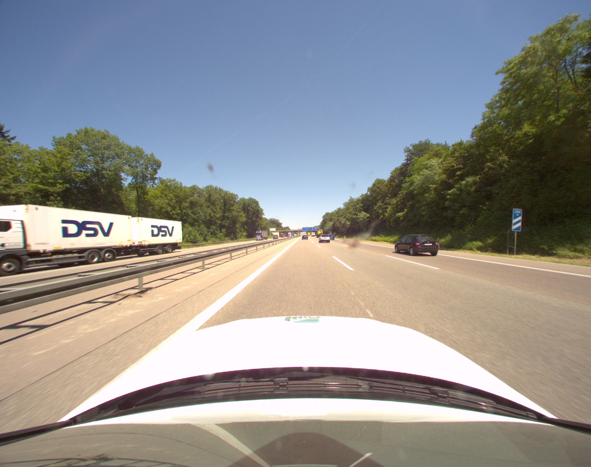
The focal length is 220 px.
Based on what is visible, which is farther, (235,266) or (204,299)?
(235,266)

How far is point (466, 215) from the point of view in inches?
939

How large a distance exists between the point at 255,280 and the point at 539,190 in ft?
79.3

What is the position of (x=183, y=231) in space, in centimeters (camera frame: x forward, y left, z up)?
(2998, 1576, 6)

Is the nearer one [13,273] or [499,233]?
[13,273]

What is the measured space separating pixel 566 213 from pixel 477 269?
13.5 meters

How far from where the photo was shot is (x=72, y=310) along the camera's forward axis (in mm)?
4697

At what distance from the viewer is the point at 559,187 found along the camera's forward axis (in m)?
15.6

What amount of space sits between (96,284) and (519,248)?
918 inches

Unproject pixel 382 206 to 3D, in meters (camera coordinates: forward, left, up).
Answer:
(51.07, -19.01, 5.85)

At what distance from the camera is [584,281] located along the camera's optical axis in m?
6.67

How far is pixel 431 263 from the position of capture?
1109 centimetres

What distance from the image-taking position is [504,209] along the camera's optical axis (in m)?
20.6

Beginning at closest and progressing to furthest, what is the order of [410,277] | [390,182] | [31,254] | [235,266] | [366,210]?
[410,277], [235,266], [31,254], [390,182], [366,210]

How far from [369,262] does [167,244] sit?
2580cm

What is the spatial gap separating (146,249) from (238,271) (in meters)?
19.9

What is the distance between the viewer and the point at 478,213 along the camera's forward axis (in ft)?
76.1

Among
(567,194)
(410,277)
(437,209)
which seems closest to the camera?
(410,277)

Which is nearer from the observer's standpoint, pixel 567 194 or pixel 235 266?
pixel 235 266

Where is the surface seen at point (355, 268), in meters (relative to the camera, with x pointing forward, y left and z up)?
(9.66, -2.45, -1.57)

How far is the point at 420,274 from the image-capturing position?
8099mm

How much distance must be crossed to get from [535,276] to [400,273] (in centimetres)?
419

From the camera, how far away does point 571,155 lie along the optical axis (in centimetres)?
1540
